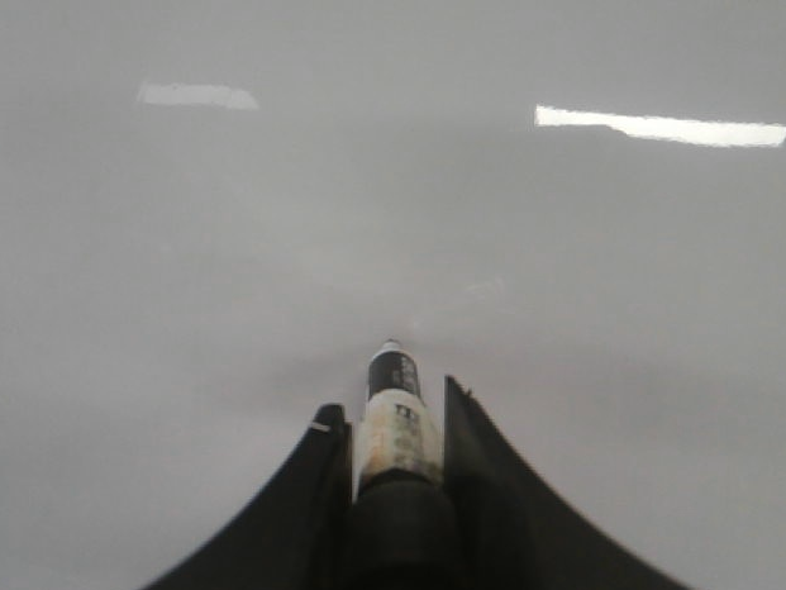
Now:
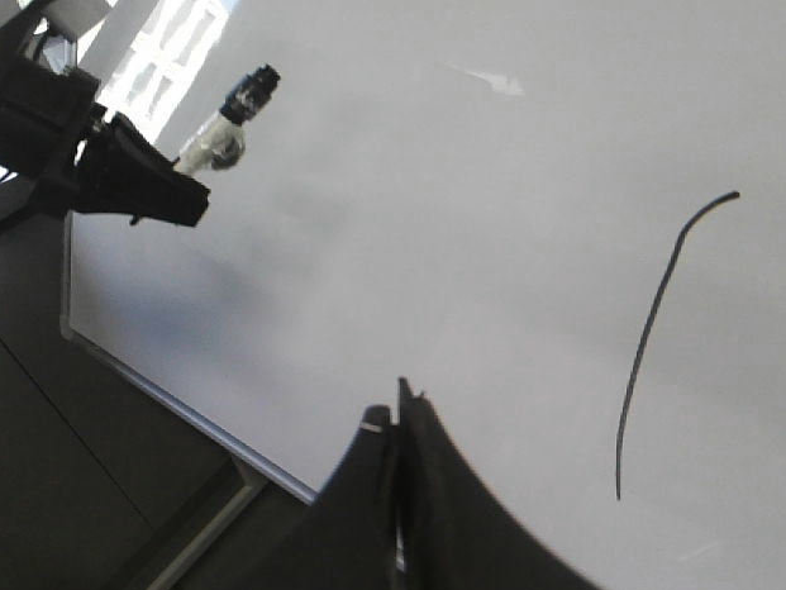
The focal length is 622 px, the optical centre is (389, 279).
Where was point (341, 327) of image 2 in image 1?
out of view
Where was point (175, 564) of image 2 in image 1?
out of view
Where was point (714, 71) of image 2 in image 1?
[328, 154]
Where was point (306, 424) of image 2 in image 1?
out of view
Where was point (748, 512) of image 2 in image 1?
out of view
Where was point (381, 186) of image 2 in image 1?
out of view
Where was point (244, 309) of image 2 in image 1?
out of view
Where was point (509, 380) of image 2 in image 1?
out of view
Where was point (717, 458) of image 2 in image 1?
out of view
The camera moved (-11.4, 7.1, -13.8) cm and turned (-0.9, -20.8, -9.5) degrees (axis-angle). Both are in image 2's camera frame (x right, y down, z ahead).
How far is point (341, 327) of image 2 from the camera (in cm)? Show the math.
Match in image 1: out of view, so can't triangulate
Depth ≈ 53.5 cm
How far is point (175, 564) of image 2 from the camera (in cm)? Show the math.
Match in image 1: out of view, so can't triangulate
Depth ≈ 115.7 cm
